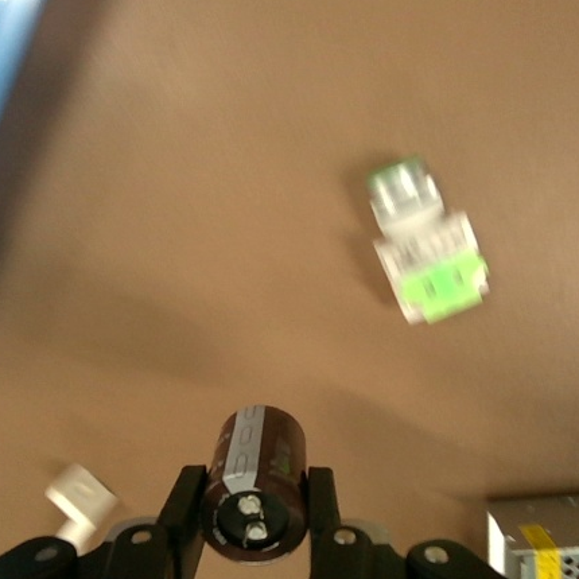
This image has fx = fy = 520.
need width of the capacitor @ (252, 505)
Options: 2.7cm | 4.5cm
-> 2.7cm
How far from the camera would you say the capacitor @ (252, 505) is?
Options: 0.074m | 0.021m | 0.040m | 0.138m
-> 0.138m
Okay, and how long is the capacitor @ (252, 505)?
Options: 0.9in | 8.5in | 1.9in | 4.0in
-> 1.9in
